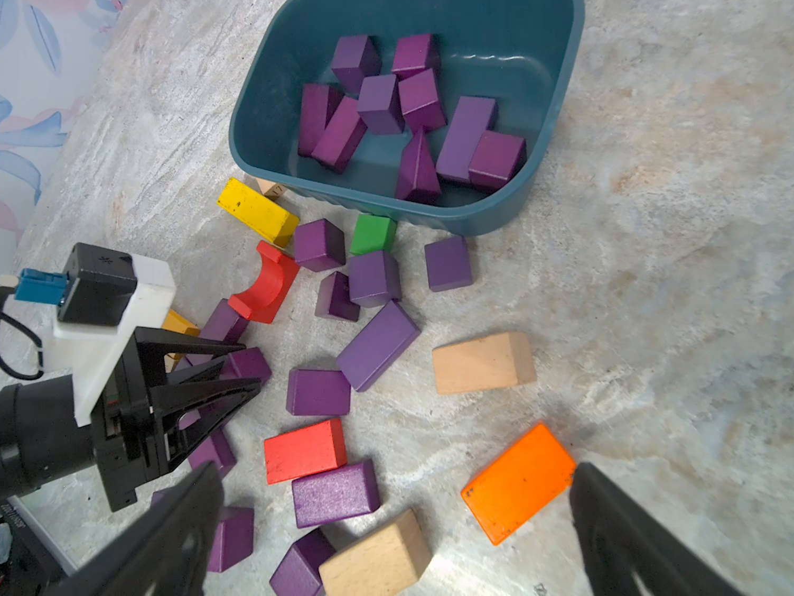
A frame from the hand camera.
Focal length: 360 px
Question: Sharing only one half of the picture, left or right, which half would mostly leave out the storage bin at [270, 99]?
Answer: right

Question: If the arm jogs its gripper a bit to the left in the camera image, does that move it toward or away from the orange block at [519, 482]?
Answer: away from

